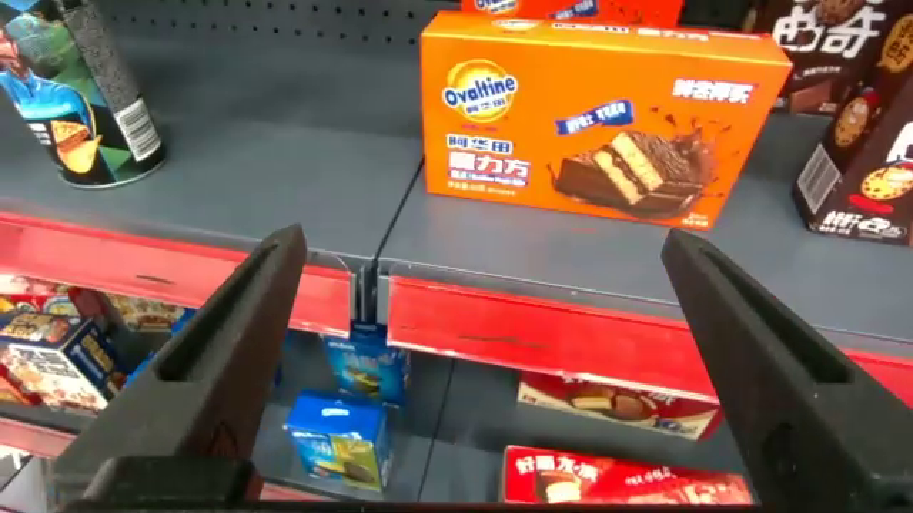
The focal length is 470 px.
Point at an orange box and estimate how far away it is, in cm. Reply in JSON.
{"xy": [599, 116], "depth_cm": 24.2}
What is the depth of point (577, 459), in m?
0.48
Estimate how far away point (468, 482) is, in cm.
54.8
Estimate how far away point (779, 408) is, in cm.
7.8
